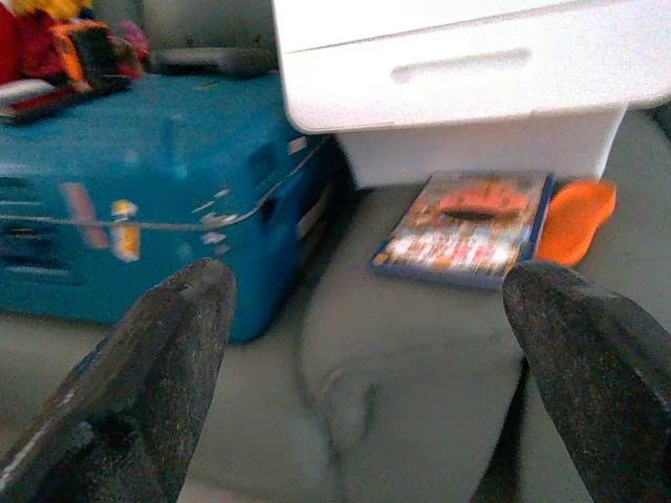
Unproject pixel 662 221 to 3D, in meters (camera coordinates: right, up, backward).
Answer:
(0.308, 0.025, -0.398)

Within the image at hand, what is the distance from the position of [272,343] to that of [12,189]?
32.1 centimetres

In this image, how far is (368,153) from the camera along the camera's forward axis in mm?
522

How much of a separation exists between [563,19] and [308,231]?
35.5cm

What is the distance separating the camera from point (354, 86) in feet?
1.400

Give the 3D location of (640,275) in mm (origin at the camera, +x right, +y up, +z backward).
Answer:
(253, -23, -351)

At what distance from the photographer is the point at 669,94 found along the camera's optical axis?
346 mm

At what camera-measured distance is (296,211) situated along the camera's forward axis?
521 millimetres

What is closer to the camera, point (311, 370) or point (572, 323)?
point (572, 323)

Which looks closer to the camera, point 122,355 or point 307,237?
point 122,355

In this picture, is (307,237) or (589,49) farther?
(307,237)

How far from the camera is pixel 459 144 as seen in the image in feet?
1.551

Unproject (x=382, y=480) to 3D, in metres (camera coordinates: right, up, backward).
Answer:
(0.064, -0.318, -0.577)

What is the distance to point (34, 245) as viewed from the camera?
48.7cm

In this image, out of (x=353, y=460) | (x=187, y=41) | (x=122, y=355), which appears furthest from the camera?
(x=187, y=41)

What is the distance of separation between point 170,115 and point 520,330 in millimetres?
462

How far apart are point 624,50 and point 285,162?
32.8cm

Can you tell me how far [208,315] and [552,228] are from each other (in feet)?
1.246

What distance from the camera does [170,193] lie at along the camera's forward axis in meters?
0.392

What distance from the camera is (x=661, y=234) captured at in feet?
1.261

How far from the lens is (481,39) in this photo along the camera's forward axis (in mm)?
374

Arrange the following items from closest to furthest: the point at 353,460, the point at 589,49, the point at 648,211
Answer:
the point at 589,49 → the point at 648,211 → the point at 353,460
